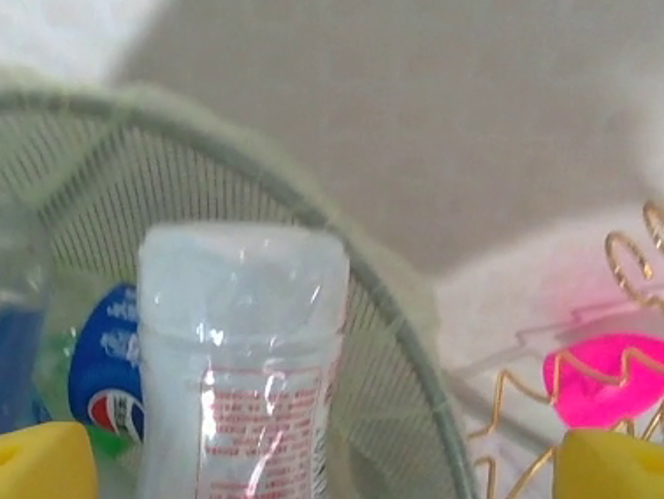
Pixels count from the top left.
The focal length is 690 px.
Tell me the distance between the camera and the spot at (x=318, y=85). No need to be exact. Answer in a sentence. The spot at (x=318, y=85) appears at a camera distance of 47 cm.
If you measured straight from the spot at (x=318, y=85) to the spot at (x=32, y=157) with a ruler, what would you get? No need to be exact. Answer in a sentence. The vector from the spot at (x=318, y=85) to the spot at (x=32, y=157) has a length of 27 cm.
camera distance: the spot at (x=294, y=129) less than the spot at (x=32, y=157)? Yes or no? no
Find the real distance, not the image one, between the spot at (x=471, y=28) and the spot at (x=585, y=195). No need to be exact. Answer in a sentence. The distance from the spot at (x=471, y=28) to the spot at (x=585, y=195) is 18 cm.
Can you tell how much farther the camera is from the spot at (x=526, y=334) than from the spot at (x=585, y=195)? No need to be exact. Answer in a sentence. Measured from the camera, the spot at (x=526, y=334) sits behind the spot at (x=585, y=195) by 16 cm.
